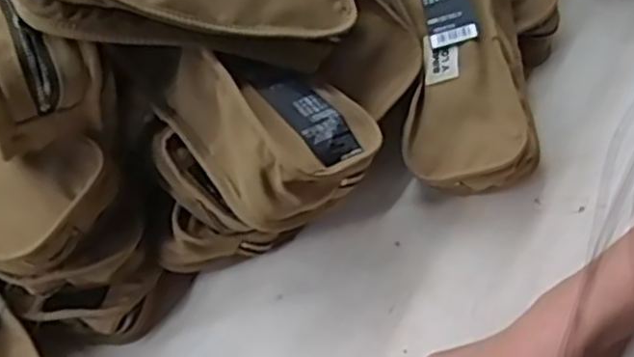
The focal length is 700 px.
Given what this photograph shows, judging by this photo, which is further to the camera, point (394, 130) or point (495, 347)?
point (394, 130)

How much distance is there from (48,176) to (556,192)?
33.0 centimetres

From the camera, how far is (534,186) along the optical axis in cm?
49.9

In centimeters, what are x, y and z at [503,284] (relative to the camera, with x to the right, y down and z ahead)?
(12.9, 7.3, 47.6)

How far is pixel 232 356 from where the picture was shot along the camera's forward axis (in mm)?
496

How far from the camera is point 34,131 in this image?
403mm

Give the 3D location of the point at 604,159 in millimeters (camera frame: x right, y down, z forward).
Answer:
(214, -13, 496)

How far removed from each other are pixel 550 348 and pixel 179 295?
267 mm

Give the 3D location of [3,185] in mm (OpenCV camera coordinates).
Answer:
(-176, 3, 439)

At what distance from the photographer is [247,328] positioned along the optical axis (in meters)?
0.503

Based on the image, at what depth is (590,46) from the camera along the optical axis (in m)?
0.542

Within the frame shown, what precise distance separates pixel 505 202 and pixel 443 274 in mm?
70

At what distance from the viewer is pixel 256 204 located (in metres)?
0.400

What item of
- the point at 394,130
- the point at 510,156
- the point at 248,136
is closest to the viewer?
the point at 248,136

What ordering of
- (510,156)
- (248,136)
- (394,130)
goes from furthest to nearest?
(394,130) > (510,156) > (248,136)

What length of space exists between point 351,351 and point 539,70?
0.861ft

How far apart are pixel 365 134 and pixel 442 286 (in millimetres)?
130

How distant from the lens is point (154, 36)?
38.8 cm

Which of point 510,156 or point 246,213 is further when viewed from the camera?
point 510,156

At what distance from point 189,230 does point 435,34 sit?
0.215m

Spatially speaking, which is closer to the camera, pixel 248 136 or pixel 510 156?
pixel 248 136

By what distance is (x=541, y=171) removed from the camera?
0.500 m

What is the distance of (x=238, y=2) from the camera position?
1.361 ft
